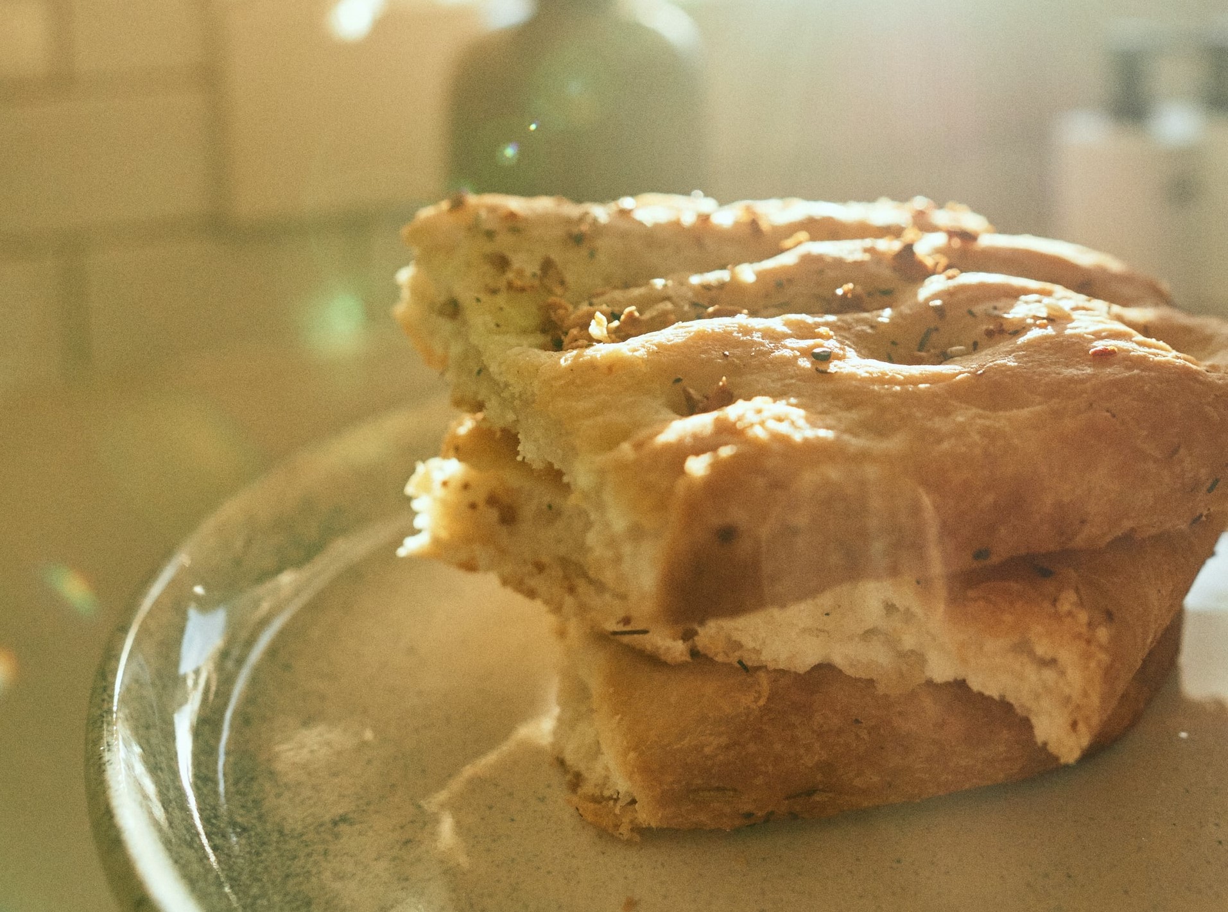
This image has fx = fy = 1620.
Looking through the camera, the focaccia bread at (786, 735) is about 0.271m away.
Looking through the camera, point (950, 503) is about 0.251m away.
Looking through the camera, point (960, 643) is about 0.266m away.
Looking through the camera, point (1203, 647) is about 0.305m away.
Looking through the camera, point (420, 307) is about 0.336m away.
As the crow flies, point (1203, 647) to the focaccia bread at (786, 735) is 0.089m.
